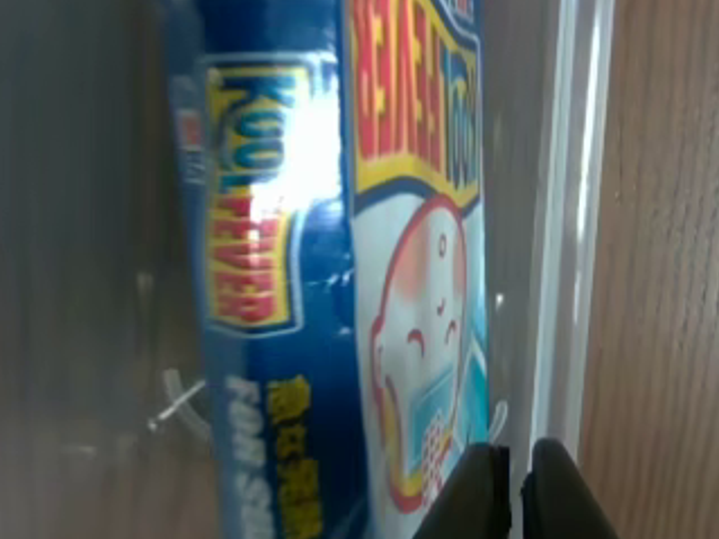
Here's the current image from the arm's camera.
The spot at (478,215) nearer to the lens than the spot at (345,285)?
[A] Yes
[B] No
B
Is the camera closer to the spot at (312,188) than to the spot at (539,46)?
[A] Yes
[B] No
A
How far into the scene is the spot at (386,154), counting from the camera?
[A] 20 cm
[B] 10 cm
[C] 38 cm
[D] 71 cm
B
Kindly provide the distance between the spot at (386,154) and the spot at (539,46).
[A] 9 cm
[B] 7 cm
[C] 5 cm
A
